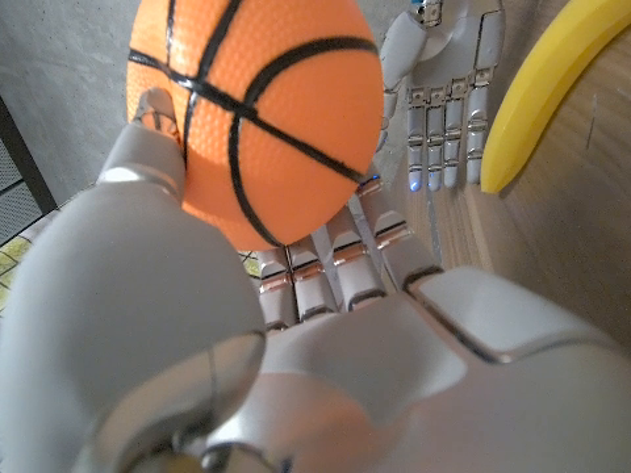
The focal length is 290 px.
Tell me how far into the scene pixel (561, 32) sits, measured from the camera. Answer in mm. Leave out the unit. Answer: 228
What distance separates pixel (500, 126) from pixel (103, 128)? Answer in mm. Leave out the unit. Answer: 1211
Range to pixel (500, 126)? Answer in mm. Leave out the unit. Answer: 271
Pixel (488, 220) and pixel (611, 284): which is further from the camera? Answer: pixel (488, 220)
